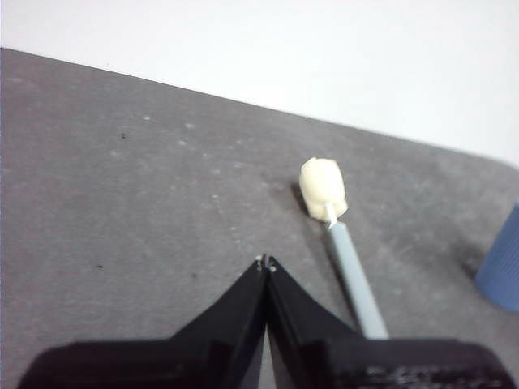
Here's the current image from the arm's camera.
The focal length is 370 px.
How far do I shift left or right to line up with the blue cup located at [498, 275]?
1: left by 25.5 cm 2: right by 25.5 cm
2
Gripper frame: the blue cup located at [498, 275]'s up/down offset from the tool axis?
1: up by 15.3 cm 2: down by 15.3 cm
2
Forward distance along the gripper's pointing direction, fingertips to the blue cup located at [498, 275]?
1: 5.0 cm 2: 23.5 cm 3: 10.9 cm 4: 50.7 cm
2
